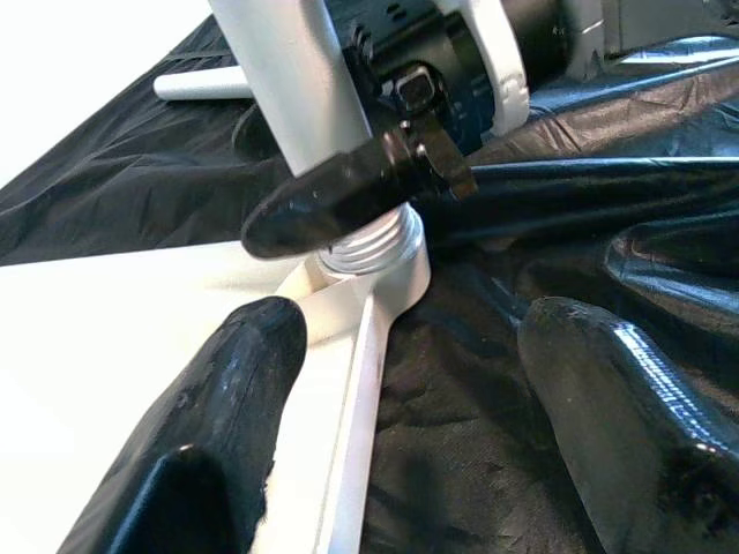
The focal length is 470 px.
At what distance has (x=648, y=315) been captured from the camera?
0.180 metres

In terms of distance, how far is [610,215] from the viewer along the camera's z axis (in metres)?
0.216

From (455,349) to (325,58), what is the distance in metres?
0.121

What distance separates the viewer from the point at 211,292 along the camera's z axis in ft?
0.734

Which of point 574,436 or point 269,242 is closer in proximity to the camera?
point 574,436

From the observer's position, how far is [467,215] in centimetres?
23.9

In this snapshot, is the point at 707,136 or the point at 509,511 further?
the point at 707,136

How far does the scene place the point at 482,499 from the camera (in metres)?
0.155

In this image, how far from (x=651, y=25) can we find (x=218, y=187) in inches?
9.70

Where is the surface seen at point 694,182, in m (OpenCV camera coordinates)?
(0.148, -0.042, 0.214)

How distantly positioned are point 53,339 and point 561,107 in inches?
12.12

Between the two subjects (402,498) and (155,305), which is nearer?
(402,498)

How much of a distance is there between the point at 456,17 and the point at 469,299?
11.3cm

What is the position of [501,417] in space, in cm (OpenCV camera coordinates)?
(4.8, 5.3, 17.2)

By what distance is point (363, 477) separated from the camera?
0.519ft

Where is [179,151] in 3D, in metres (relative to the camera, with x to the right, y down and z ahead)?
(-0.152, -0.096, 0.370)

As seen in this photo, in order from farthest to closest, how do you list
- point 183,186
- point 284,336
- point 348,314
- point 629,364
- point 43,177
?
point 43,177 → point 183,186 → point 348,314 → point 284,336 → point 629,364

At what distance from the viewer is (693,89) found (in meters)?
0.261

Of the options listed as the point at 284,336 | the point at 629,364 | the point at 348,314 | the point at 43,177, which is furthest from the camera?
the point at 43,177

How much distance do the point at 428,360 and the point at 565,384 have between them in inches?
4.39

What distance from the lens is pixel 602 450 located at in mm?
72

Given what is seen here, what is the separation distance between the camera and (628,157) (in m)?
0.238

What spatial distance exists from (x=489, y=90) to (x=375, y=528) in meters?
0.146
